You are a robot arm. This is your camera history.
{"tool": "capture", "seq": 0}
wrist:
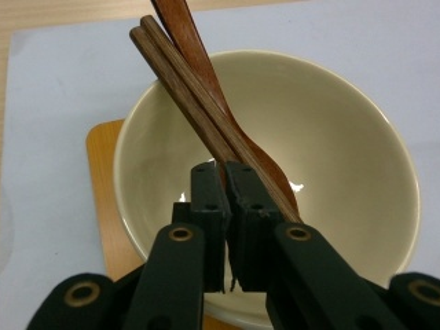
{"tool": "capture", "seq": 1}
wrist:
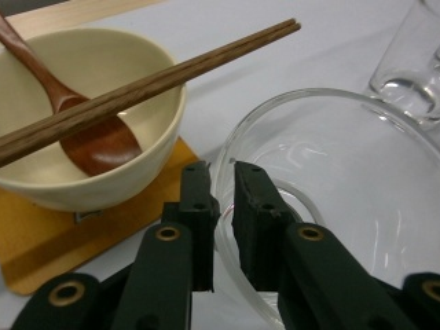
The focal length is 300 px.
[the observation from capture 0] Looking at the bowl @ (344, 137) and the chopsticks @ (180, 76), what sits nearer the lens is the chopsticks.
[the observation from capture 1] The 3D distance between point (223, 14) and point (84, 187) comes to twenty-nine centimetres.
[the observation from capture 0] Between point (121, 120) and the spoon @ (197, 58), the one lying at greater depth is point (121, 120).
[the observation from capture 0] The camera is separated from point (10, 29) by twenty-five centimetres.
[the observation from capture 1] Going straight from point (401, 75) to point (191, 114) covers sixteen centimetres.
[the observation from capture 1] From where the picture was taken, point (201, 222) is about eight centimetres away.
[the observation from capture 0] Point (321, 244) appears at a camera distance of seven centimetres.
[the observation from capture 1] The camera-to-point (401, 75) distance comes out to twenty-three centimetres.
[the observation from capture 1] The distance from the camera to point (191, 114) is twenty-five centimetres.
